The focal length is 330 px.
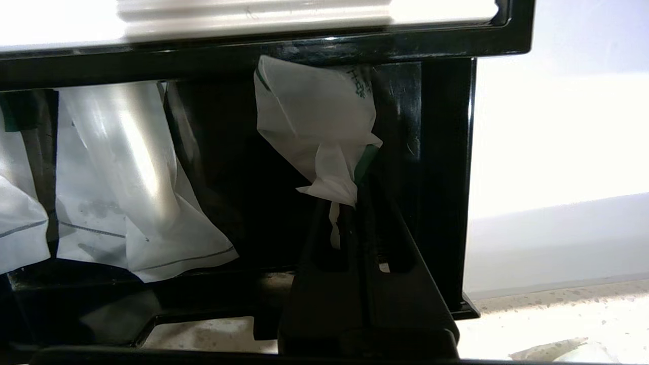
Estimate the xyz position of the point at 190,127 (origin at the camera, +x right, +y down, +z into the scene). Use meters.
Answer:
(-0.057, -0.024, 0.140)

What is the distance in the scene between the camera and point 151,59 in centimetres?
8.6

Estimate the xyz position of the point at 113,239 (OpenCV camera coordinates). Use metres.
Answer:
(-0.095, 0.024, 0.148)

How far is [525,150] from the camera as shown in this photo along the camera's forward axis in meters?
0.298

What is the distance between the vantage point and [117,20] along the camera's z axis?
86 millimetres

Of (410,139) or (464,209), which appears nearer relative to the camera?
(464,209)

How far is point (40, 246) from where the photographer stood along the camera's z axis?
0.132m

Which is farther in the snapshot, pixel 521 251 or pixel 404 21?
pixel 521 251

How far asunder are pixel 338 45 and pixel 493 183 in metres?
0.261

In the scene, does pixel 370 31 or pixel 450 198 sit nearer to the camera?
pixel 370 31

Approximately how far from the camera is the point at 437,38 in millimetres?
88

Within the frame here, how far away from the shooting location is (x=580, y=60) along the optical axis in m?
0.286

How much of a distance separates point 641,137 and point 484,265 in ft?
0.722

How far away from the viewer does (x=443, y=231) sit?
0.442 feet

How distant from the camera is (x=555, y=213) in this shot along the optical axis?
29.5 centimetres

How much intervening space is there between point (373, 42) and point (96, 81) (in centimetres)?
7.4

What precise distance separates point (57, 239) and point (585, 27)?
1.314 ft
